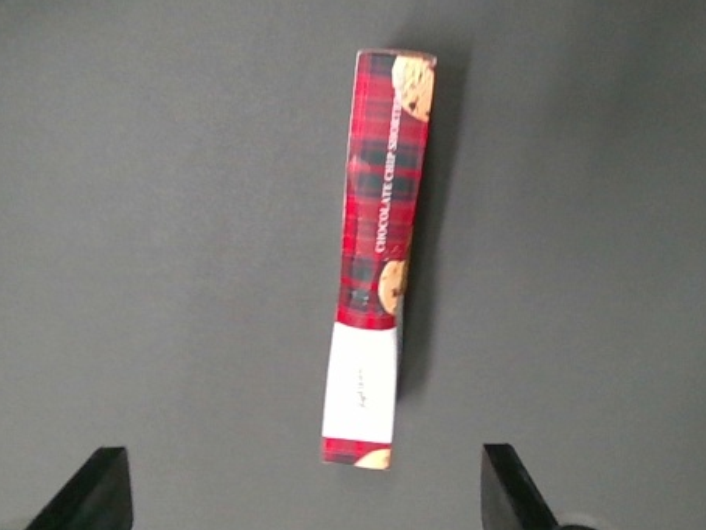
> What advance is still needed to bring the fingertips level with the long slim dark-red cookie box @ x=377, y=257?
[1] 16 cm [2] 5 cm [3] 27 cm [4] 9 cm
1
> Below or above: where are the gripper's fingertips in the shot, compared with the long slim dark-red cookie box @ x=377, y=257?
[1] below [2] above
1
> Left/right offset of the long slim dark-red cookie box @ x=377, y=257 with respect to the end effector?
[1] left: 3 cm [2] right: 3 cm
2
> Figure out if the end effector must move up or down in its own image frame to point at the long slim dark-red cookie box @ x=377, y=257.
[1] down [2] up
2
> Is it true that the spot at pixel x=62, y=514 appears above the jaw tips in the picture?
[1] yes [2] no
2
